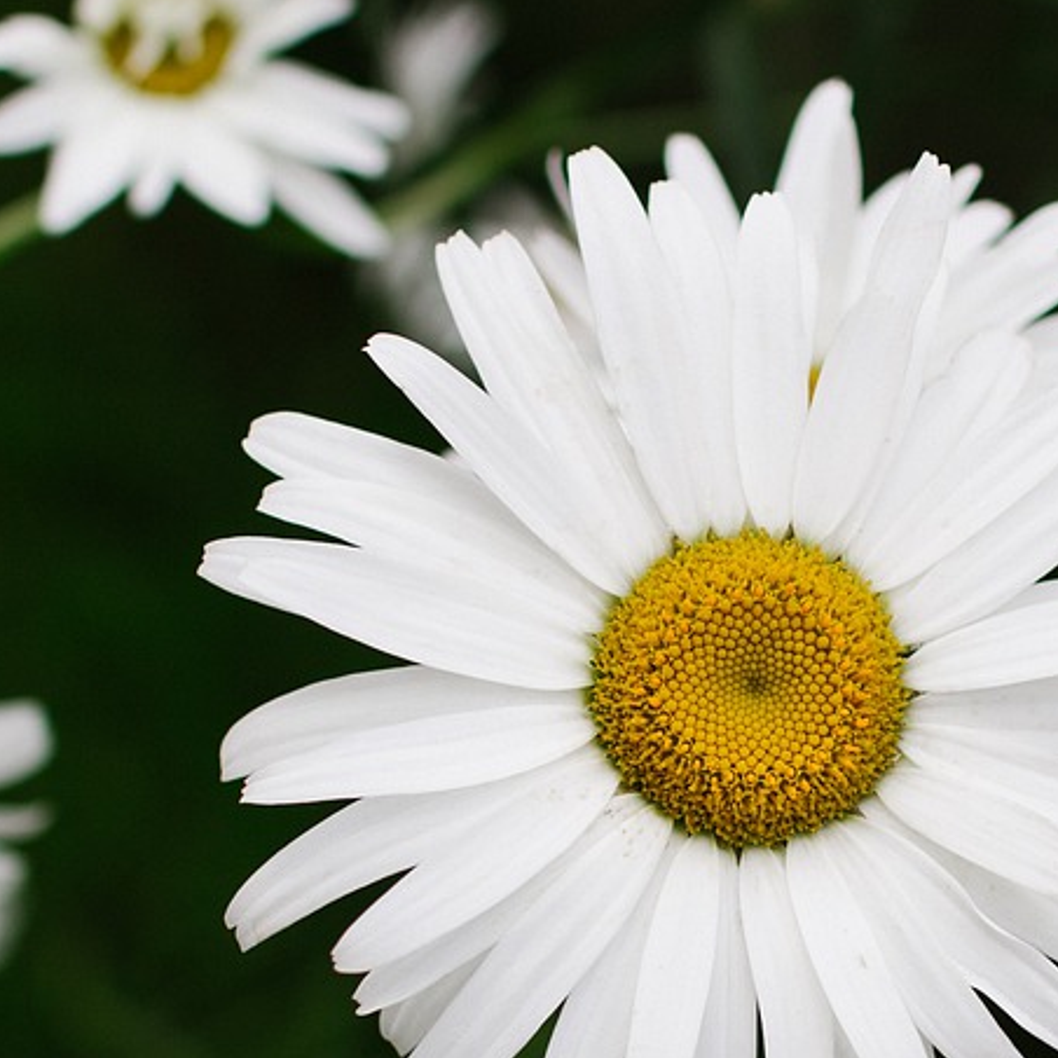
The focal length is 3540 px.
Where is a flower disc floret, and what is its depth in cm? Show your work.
Pixel: (747, 689)
Edges: (607, 619), (897, 757)
Apparent size = sqrt((897 - 607)^2 + (757 - 619)^2) = 321 px
Real size: about 2.2 cm
Distance from the camera = focal length * real size / apparent size = 3540 * 2.2 / 321 = 24.3 cm
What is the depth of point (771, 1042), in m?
0.237
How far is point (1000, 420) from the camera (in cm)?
23.3
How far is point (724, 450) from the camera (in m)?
0.240
